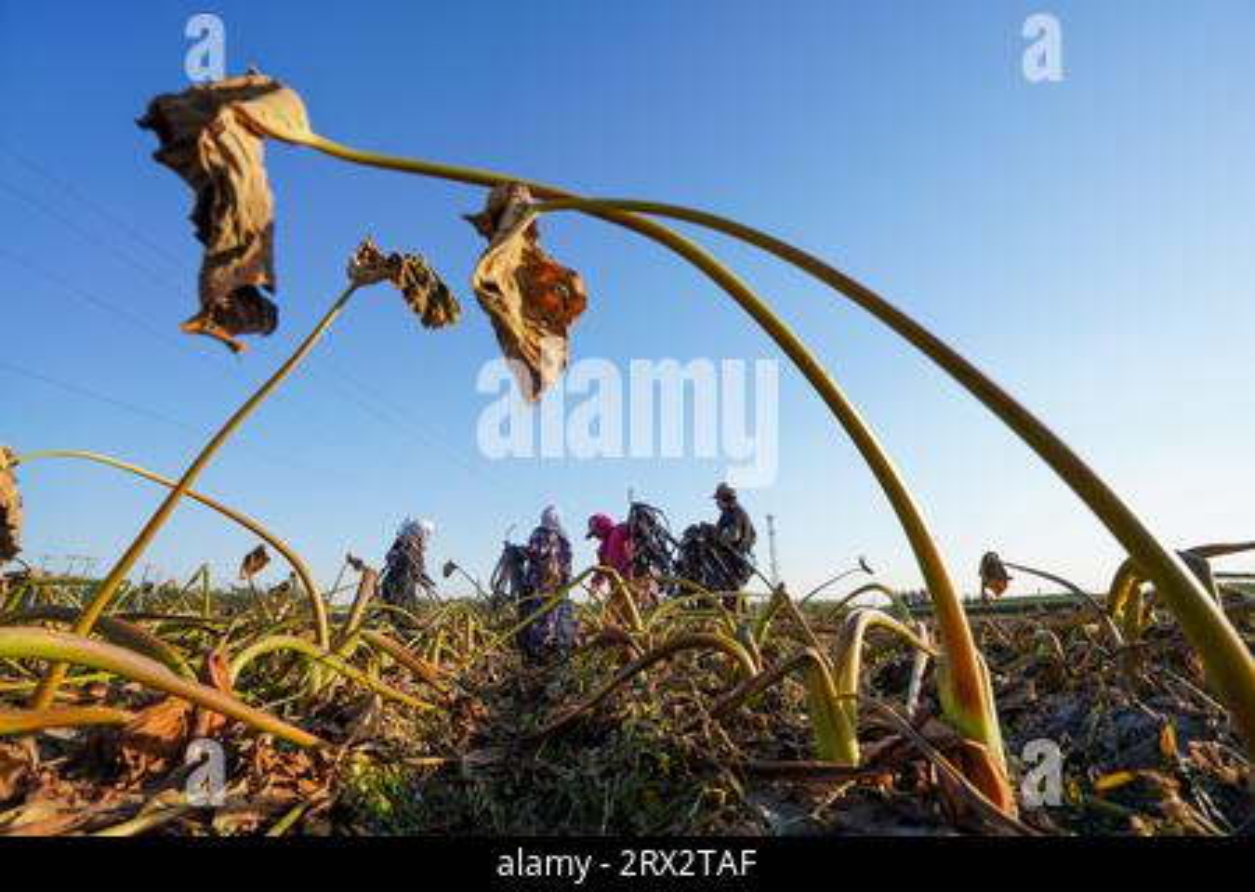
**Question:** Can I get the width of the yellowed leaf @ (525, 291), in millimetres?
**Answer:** Approx. 83 millimetres

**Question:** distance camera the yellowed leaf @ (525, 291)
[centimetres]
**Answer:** Approx. 72.2 centimetres

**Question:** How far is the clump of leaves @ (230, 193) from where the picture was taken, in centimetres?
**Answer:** Approx. 56.3 centimetres

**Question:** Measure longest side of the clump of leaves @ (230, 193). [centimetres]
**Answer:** Approx. 17.1 centimetres

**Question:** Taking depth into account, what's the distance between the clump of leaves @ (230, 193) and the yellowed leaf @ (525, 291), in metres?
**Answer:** Approx. 0.236 metres

